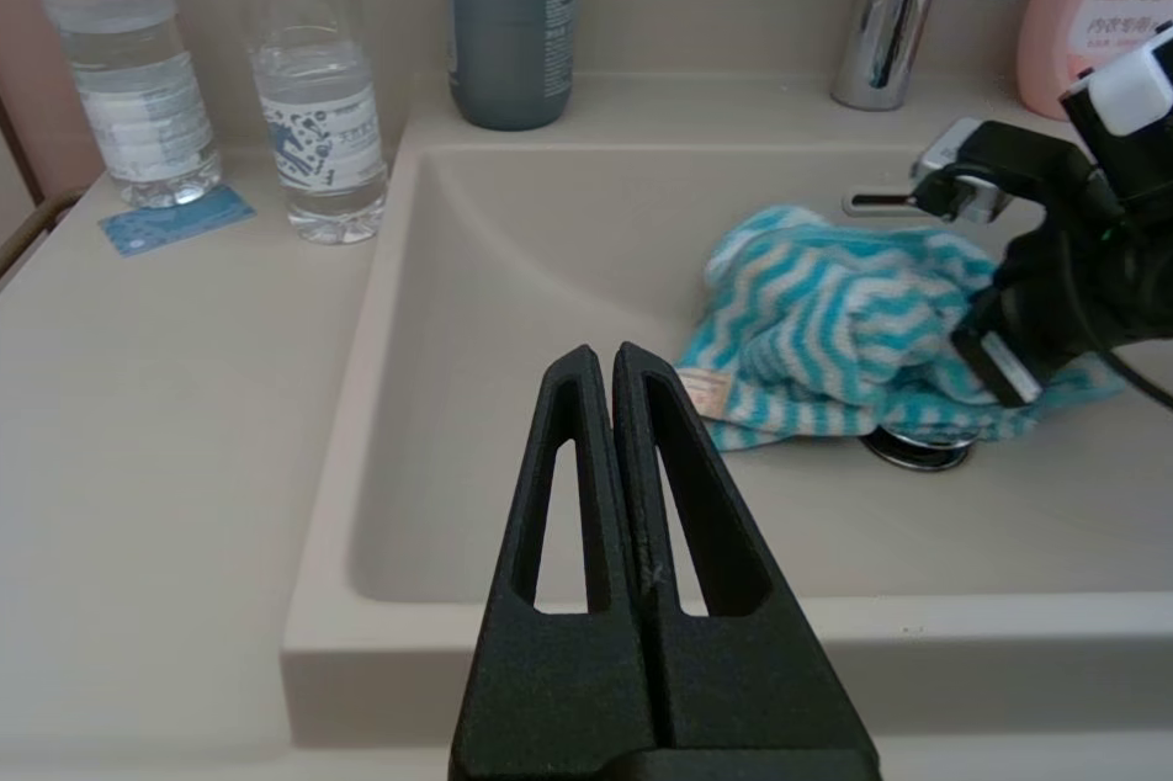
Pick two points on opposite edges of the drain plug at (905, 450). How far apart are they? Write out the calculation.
Actual span: about 5.3 cm
Opposite edges: (863, 444), (964, 460)
Span in pixels = sqrt((964 - 863)^2 + (460 - 444)^2) = 102 px
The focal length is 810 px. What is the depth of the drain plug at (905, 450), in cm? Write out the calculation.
Distance from the camera = focal length * actual span / span in pixels = 810 * 5.3 / 102 = 42.1 cm
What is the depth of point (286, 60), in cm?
41.2
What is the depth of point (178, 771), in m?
0.251
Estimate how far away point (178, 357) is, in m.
0.395
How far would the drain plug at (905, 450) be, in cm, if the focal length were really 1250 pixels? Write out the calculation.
Distance from the camera = focal length * actual span / span in pixels = 1250 * 5.3 / 102 = 65.0 cm
